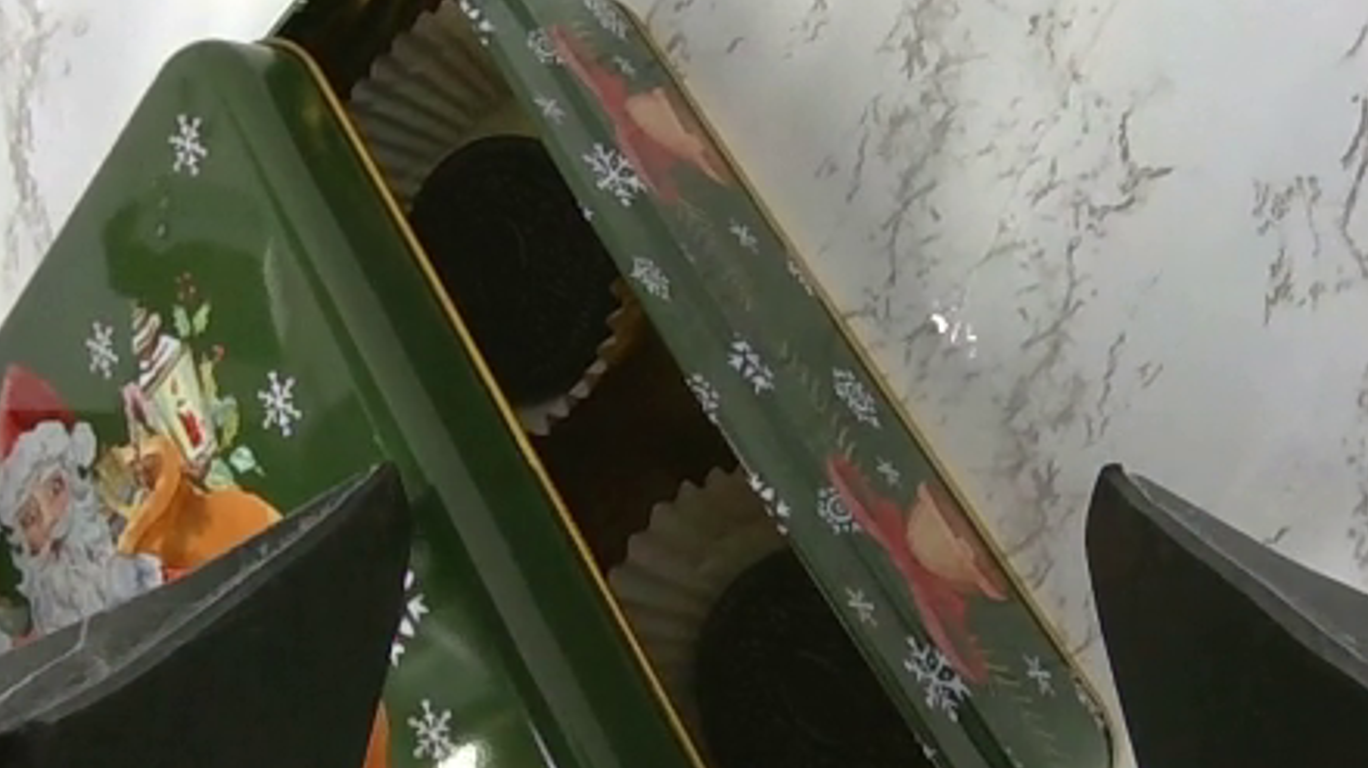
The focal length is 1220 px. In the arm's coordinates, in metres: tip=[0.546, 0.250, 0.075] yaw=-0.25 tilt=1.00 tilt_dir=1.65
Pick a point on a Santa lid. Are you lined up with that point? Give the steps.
Santa lid: at (29, 399)
Going straight down, the gripper lands at: (744, 508)
Error right in the image: about -0.135 m
Error up in the image: about 0.014 m
Image right, in the arm's axes = (cos(yaw), sin(yaw)) = (cos(-0.25), sin(-0.25)) = (0.969, -0.247)
Image up, in the arm's axes = (-sin(yaw), cos(yaw)) = (0.247, 0.969)
Move = error right * image right + error up * image up = -0.135 * (0.969, -0.247) + 0.014 * (0.247, 0.969) = (-0.127, 0.047) m
Target = tip + move = (0.546, 0.250) + (-0.127, 0.047) = (0.419, 0.297) m
Length of the move = sqrt((-0.127)^2 + 0.047^2) = 0.135 m
Lined up (within 0.02 m)? 0.135 >= 0.02, so no
